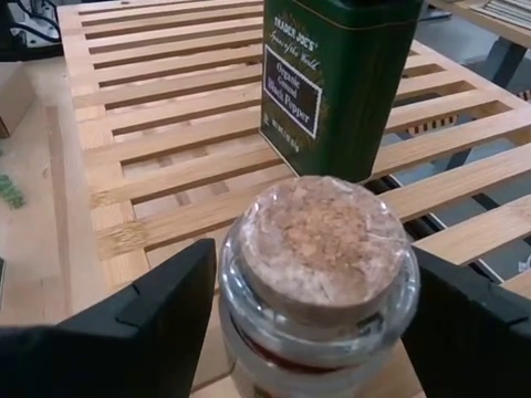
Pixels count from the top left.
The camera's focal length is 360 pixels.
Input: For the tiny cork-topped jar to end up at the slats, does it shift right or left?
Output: Right
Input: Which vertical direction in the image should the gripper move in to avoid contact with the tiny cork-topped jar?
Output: Down
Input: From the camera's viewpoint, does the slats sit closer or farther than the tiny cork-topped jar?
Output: Farther
